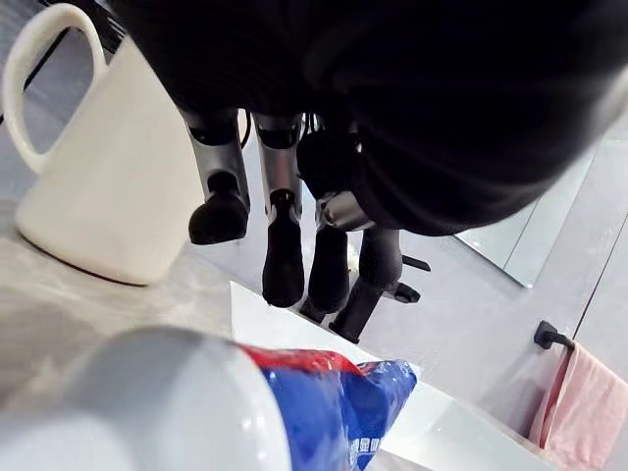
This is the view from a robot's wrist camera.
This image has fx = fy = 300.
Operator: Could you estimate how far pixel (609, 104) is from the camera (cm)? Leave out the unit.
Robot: 4.1
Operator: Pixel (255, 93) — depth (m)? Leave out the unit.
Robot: 0.072
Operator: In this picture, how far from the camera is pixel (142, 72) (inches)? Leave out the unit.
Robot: 5.3
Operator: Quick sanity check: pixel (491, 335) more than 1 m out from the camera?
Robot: No.
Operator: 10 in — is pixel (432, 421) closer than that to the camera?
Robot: No.
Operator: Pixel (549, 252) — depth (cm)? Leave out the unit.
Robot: 76.3
